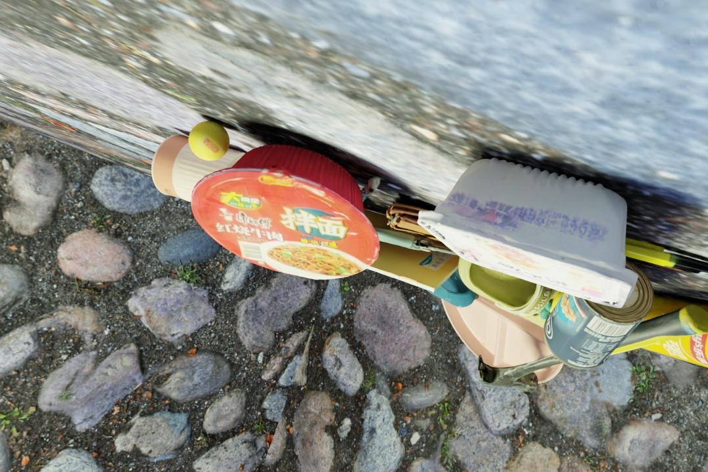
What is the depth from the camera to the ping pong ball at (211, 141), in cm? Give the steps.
Opposite edges: (188, 141), (229, 141)
True size across the line of sight ≈ 4.2 cm
Size in the image = 229 - 188 = 41 px
Focal length ≈ 600 px
Depth = focal length × true size / size in the image = 600 × 4.2 / 41 = 61.5 cm
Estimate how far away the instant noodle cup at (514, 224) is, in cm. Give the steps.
Opposite edges: (418, 214), (636, 283)
True size across the line of sight ≈ 16.2 cm
Size in the image = √((636 - 418)² + (283 - 214)²) = 229 px
Depth = focal length × true size / size in the image = 600 × 16.2 / 229 = 42.4 cm
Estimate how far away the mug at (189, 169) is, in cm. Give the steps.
Opposite edges: (160, 145), (233, 165)
True size across the line of sight ≈ 10.0 cm
Size in the image = √((233 - 160)² + (165 - 145)²) = 76 px
Depth = focal length × true size / size in the image = 600 × 10.0 / 76 = 78.9 cm
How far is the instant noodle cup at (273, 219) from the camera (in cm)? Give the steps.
Opposite edges: (192, 189), (379, 252)
True size across the line of sight ≈ 20.3 cm
Size in the image = √((379 - 192)² + (252 - 189)²) = 197 px
Depth = focal length × true size / size in the image = 600 × 20.3 / 197 = 61.8 cm
